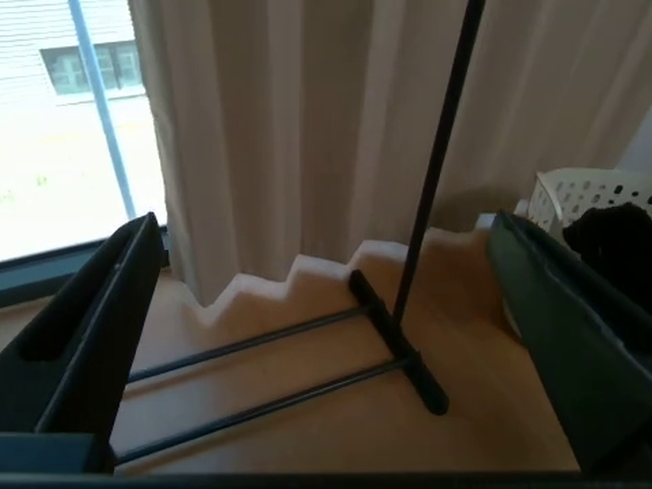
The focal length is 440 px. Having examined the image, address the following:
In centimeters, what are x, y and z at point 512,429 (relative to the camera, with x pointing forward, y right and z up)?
(91.4, 37.1, -37.1)

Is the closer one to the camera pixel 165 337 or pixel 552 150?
pixel 165 337

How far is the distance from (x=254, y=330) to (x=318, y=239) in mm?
285

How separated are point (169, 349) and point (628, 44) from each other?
4.468 feet

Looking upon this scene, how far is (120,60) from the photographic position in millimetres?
902

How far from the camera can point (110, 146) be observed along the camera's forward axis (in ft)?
3.283

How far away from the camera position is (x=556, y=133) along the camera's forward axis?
1292mm

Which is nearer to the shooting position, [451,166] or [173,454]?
[173,454]

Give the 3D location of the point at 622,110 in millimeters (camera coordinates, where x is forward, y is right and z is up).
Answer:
(1346, 857, 388)

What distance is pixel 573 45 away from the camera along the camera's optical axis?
3.590 feet

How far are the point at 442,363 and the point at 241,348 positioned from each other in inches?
17.94

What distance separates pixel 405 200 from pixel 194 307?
0.606 meters

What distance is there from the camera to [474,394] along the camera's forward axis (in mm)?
970

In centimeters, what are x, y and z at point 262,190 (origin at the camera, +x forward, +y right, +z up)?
(94.7, -13.8, 11.5)

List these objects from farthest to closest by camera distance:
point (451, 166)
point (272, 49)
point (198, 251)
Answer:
point (451, 166) > point (198, 251) > point (272, 49)

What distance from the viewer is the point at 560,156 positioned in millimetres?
1363

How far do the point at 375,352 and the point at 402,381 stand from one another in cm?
9.1

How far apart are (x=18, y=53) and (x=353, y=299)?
2.965 ft

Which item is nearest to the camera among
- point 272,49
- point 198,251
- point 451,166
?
point 272,49

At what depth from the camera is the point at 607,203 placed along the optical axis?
1119 mm

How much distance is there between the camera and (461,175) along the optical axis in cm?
121.5

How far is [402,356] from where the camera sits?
1007 mm
